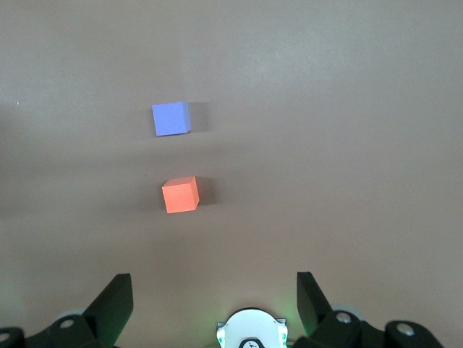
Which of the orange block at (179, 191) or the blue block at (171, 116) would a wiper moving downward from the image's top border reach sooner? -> The blue block
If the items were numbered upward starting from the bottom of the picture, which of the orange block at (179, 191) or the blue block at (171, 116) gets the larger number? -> The blue block
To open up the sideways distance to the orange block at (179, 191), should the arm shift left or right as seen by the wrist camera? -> Right
